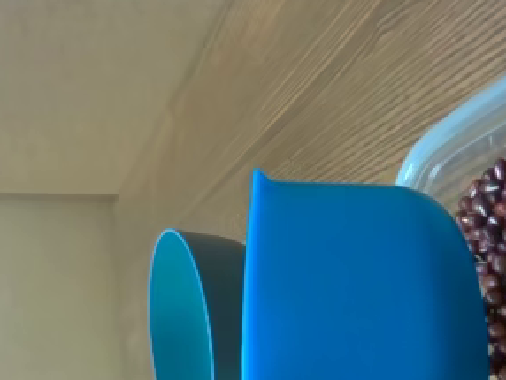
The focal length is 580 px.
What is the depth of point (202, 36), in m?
0.635
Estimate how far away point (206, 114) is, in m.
0.647
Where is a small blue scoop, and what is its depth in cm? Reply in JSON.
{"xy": [363, 359], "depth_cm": 10.3}
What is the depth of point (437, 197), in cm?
22.1
